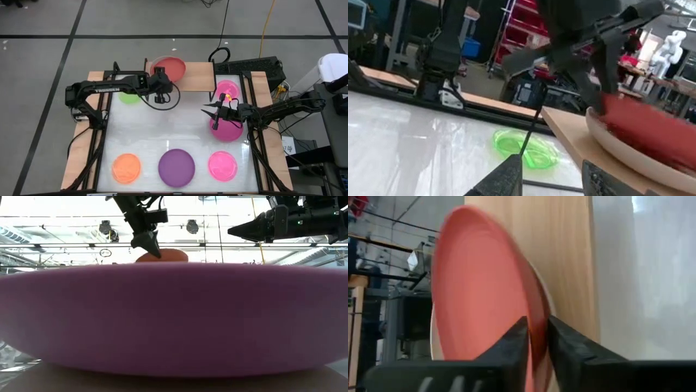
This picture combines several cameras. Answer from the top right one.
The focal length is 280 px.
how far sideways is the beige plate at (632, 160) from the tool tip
10.3 cm right

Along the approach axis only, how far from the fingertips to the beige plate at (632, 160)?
15.6 cm

